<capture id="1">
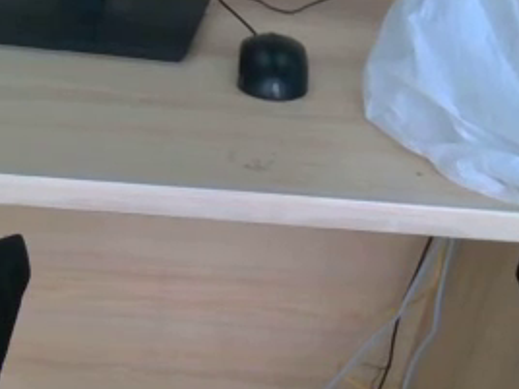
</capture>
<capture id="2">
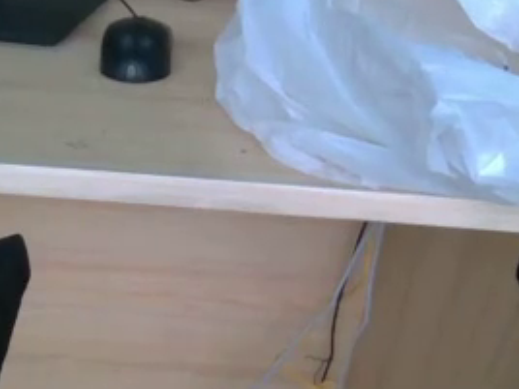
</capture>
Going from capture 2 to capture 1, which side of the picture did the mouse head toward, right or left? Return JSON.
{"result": "right"}

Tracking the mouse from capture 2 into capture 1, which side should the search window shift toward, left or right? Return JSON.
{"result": "right"}

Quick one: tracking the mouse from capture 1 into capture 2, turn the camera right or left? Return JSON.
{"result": "left"}

